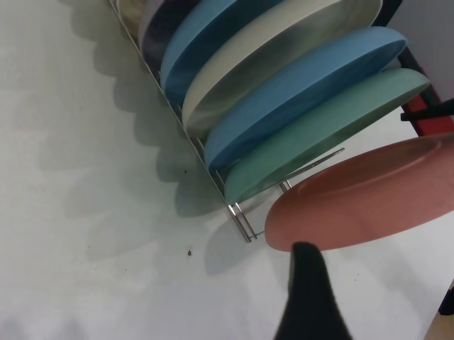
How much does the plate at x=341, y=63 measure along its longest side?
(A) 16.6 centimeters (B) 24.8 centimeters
A
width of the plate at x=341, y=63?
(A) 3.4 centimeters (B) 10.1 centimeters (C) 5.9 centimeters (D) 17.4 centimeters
A
